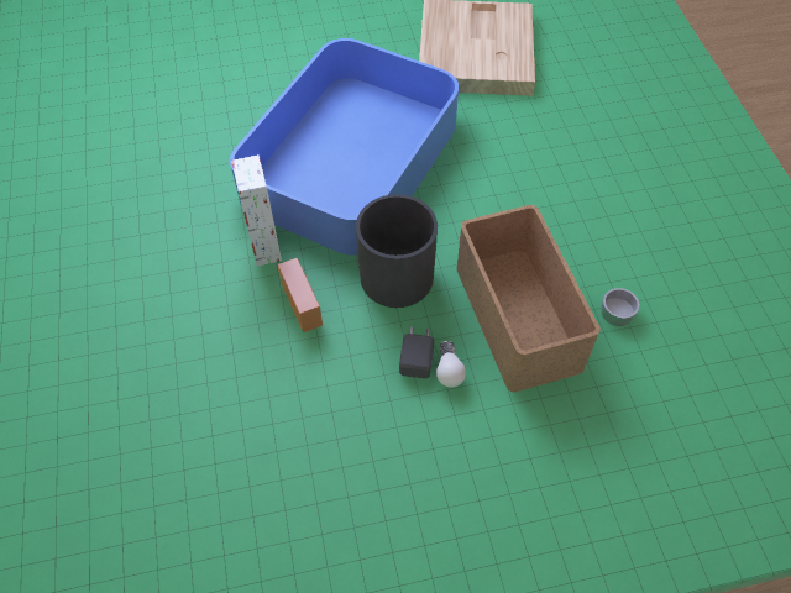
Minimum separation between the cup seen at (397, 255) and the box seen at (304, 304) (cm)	6.3
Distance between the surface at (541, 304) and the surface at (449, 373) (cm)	16.0
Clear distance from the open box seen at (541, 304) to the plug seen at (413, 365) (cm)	6.1
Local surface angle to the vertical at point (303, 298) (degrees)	90
